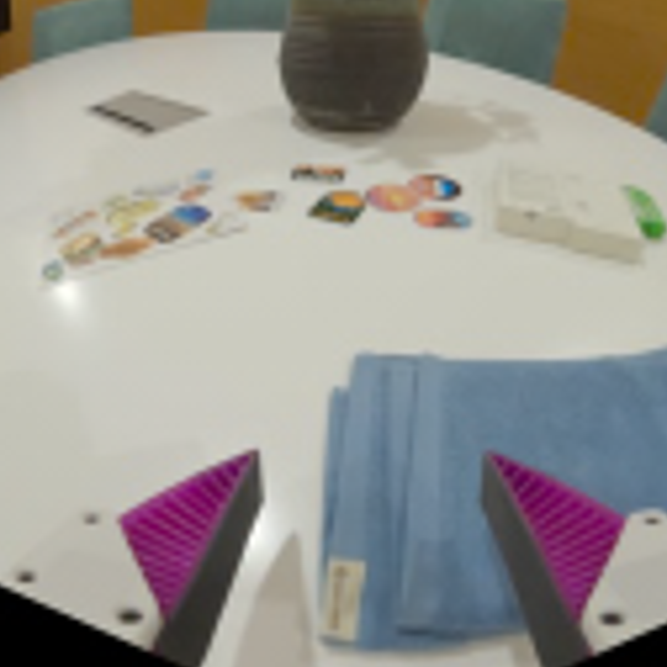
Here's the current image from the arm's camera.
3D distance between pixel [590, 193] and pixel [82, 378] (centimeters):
49.6
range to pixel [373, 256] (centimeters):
38.2
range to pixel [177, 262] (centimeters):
38.1
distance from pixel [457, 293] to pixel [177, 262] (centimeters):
23.6
